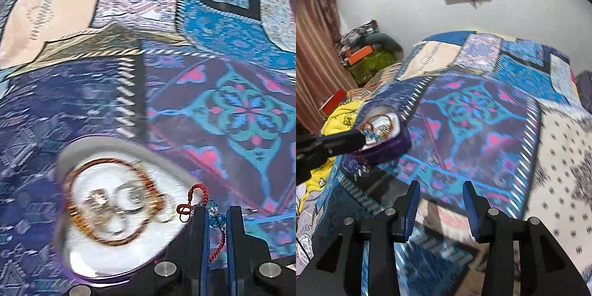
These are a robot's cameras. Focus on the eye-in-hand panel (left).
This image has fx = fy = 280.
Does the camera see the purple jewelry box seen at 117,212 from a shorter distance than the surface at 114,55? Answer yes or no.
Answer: Yes.
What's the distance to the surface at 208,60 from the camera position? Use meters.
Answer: I'd estimate 0.29 m.
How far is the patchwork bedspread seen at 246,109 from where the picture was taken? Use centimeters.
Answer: 24 cm, roughly.
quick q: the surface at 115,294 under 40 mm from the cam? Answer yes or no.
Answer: No.
